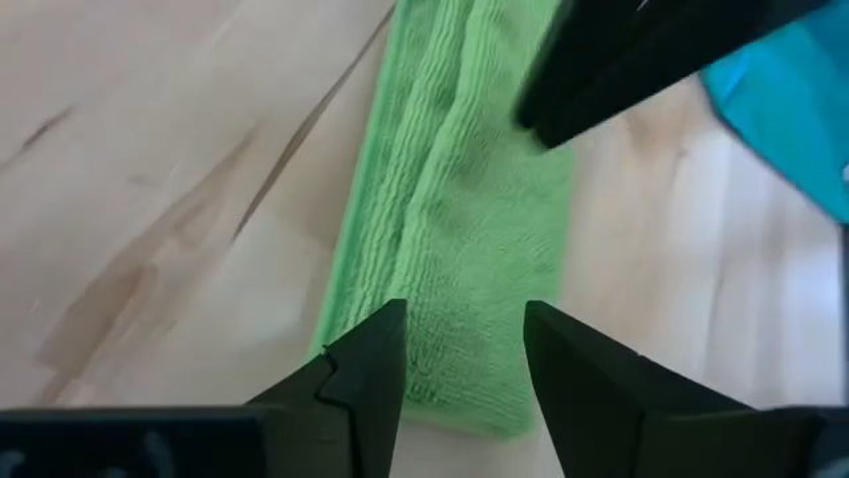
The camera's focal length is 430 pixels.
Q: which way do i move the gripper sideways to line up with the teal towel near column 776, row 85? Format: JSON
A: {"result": "right"}
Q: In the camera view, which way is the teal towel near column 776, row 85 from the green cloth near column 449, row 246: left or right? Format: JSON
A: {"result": "right"}
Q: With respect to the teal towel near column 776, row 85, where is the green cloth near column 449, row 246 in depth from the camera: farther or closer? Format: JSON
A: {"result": "closer"}
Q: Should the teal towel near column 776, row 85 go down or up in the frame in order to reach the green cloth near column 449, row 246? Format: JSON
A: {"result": "down"}
